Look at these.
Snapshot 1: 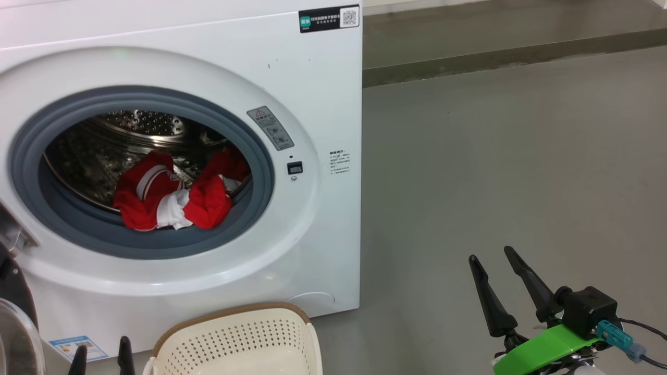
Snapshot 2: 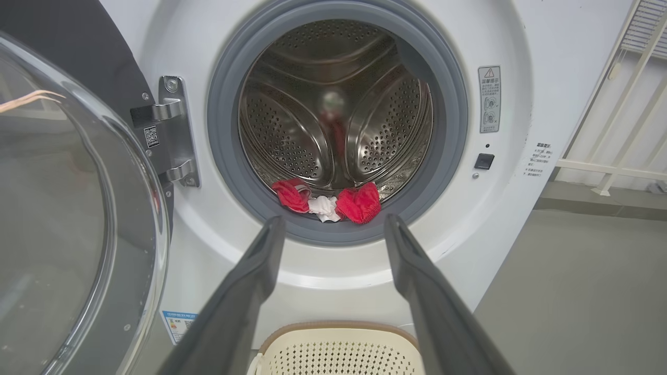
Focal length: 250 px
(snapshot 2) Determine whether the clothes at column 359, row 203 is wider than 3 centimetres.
yes
